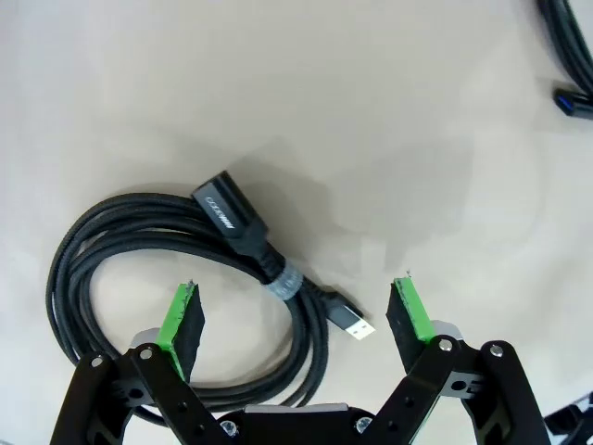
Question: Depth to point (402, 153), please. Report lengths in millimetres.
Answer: Estimated at 138 millimeters.

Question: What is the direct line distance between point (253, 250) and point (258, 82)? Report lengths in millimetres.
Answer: Roughly 66 millimeters in a straight line.

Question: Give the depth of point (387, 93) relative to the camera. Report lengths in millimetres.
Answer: Maybe 127 millimeters.

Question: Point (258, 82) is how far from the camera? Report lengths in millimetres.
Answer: Close to 121 millimeters.

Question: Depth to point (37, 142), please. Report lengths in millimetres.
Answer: 119 millimeters from the camera.

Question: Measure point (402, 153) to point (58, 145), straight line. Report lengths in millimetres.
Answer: About 154 millimeters.

